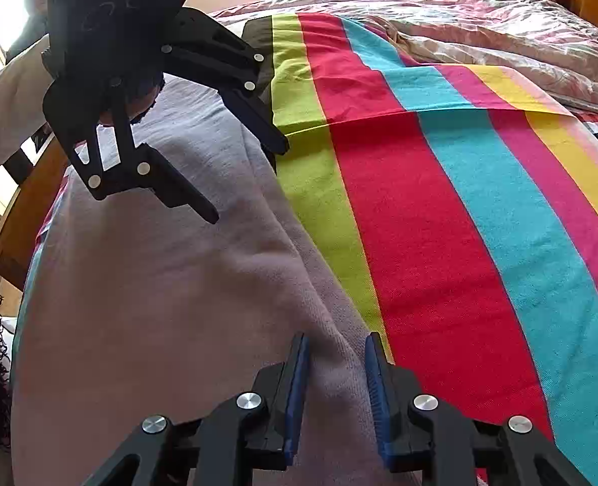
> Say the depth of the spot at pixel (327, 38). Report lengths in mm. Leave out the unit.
380
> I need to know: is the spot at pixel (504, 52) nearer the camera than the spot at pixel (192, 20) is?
No.
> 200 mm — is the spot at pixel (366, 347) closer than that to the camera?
Yes.
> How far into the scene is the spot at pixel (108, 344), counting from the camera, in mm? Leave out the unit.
152
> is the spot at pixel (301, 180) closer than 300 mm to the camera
Yes.
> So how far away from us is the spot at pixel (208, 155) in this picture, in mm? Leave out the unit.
204
